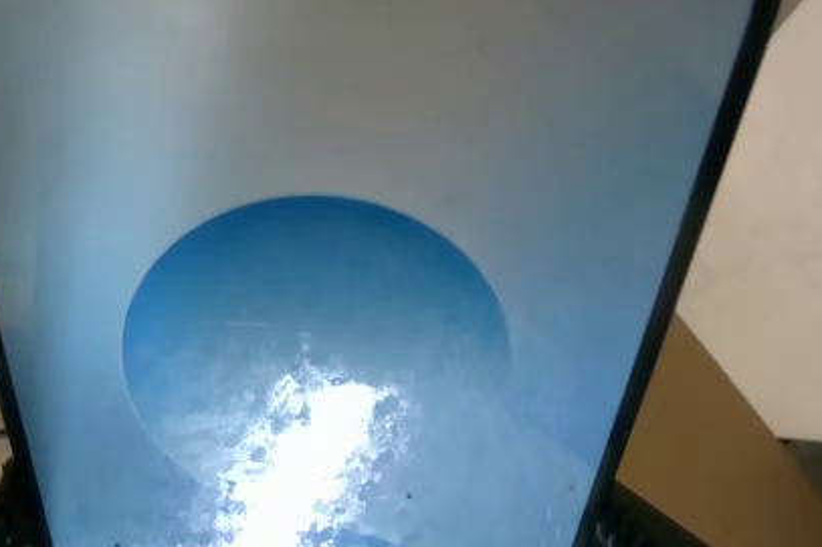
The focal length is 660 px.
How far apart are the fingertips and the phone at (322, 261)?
Roughly 4.4cm

